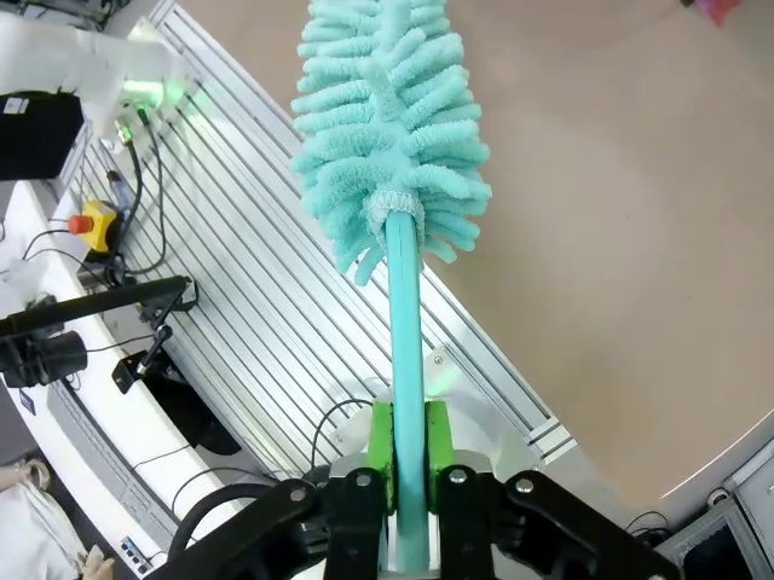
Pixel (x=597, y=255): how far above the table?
0.137 meters.
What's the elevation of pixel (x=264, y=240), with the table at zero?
0.000 meters.
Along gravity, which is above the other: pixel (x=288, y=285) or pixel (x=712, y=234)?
Pixel (x=712, y=234).
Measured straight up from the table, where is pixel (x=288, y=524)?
0.487 meters.
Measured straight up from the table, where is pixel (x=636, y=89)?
0.138 meters.
